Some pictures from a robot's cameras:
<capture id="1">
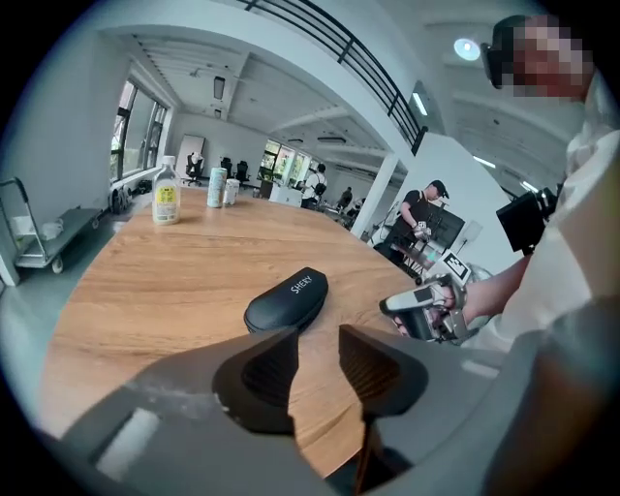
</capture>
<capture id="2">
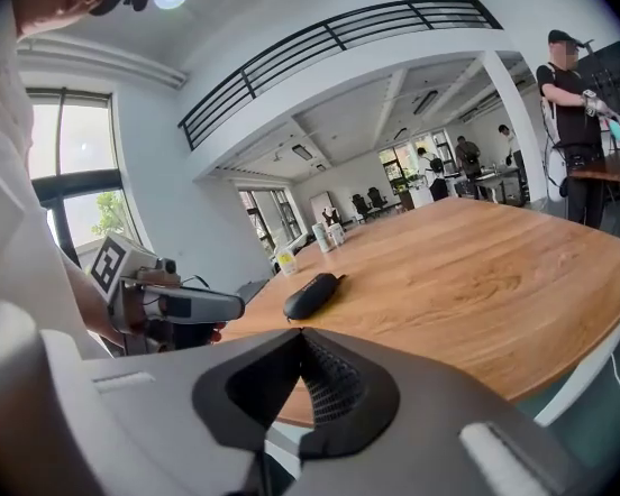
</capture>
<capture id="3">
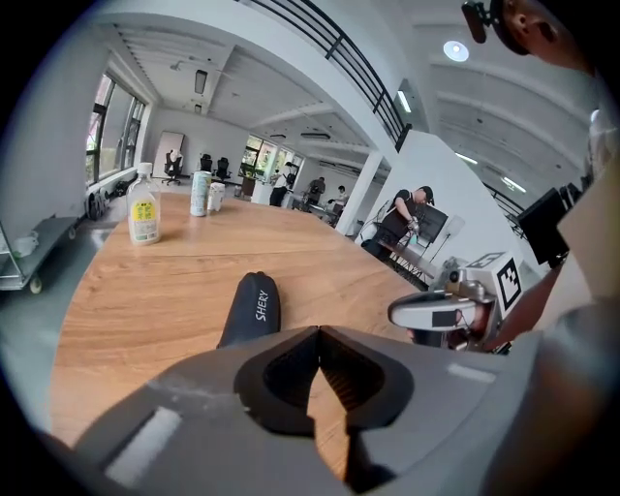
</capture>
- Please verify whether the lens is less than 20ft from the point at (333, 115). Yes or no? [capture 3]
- Yes
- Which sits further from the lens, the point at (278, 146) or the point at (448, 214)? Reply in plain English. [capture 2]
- Probably the point at (278, 146).
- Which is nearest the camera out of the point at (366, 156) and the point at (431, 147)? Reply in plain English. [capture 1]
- Should be the point at (431, 147).
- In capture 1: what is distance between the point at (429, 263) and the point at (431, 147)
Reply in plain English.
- Around 11ft, point to point.
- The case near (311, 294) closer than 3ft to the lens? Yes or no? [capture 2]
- Yes
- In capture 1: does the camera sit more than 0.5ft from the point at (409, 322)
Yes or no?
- Yes
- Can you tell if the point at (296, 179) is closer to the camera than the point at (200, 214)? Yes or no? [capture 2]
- No
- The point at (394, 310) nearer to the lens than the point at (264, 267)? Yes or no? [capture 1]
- Yes
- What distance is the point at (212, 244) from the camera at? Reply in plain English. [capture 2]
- 8ft.
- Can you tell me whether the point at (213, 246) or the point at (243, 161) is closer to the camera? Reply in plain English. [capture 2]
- Going with the point at (213, 246).
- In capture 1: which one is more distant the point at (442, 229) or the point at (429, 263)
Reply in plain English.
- The point at (442, 229) is the more distant one.
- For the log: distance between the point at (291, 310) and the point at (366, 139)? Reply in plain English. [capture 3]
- 11ft or so.
